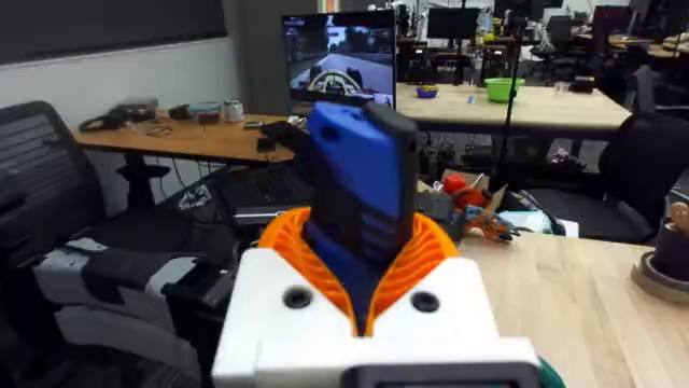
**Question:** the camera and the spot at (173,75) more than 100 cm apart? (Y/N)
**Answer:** Y

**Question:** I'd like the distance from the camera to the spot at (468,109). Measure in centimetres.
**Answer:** about 232.1 cm

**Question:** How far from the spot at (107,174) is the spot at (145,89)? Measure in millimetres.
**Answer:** about 608 mm

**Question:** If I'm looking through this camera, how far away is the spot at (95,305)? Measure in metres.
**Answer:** about 0.441 m

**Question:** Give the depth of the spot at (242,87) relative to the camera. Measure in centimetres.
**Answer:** about 346.6 cm

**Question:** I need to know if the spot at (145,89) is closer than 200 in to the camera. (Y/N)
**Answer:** Y

